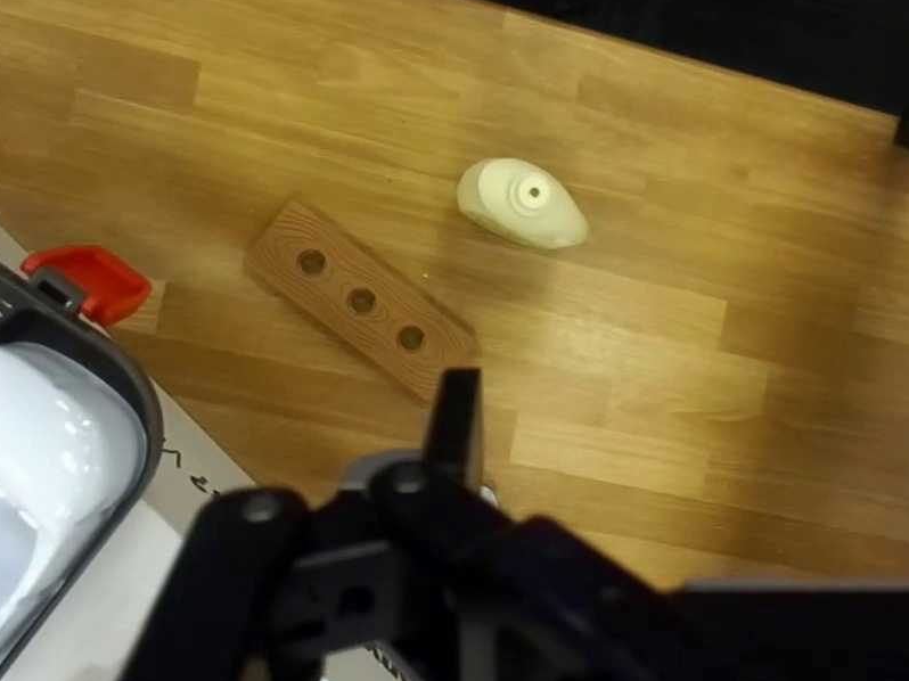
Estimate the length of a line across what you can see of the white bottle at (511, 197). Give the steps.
Real span: about 6.0 cm
Edge pixels: (463, 177), (586, 229)
Apparent span = sqrt((586 - 463)^2 + (229 - 177)^2) = 134 px
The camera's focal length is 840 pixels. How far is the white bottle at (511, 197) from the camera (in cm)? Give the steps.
Depth = focal length * real span / apparent span = 840 * 6.0 / 134 = 37.6 cm
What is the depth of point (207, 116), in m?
0.409
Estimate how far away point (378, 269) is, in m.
0.413
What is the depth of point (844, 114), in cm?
45.6
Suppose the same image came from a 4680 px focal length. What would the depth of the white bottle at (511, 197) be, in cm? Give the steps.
Depth = focal length * real span / apparent span = 4680 * 6.0 / 134 = 209.6 cm
